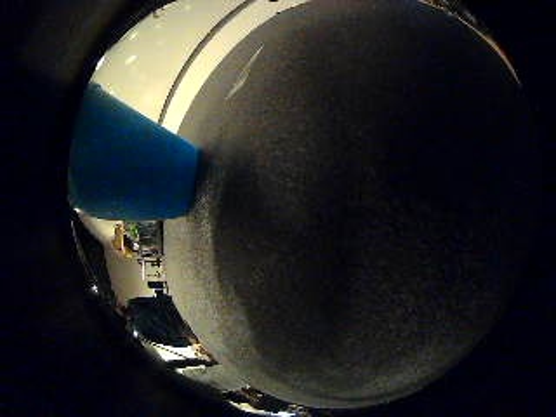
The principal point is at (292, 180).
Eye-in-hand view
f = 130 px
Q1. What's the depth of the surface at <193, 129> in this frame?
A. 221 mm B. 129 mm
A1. B

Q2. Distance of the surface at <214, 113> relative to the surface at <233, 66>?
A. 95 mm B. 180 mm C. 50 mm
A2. A

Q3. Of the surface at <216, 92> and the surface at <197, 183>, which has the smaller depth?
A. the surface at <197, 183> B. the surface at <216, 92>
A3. A

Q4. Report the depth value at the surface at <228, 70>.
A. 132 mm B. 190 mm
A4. A

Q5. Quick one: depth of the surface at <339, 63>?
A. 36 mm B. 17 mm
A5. A

